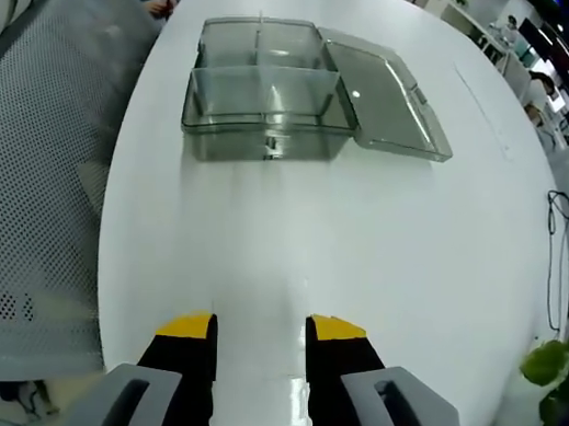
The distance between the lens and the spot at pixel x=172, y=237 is 148 mm.
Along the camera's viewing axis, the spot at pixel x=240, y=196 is 166 mm out.
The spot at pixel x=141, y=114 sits 175 mm from the camera.
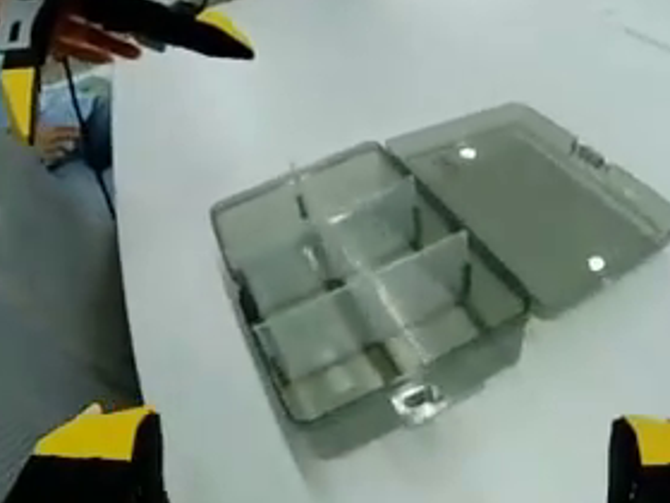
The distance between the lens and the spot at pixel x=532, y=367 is 238 mm.
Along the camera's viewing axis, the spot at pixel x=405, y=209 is 291 mm out.
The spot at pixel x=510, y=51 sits 476 mm from the camera.
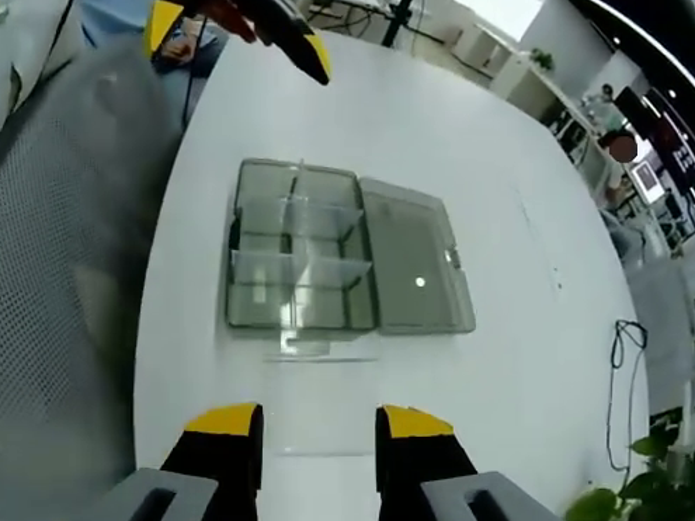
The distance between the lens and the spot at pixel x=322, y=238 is 302 mm.
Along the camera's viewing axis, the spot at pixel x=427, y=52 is 3271 mm out.
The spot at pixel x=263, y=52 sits 471 mm from the camera.
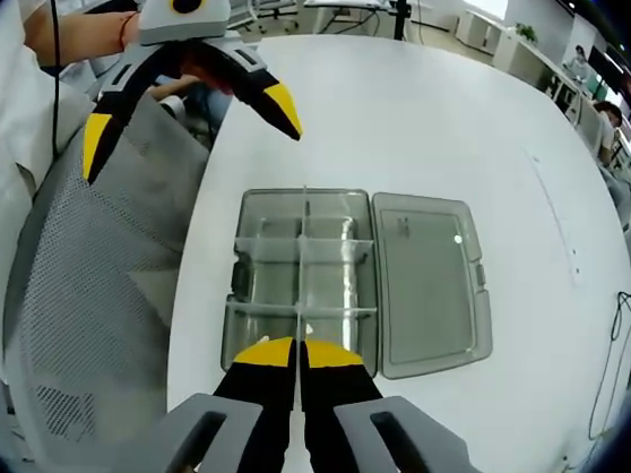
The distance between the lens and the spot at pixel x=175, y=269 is 253 mm.
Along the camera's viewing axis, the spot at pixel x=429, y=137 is 312 mm out.
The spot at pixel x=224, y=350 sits 154 mm from the camera.
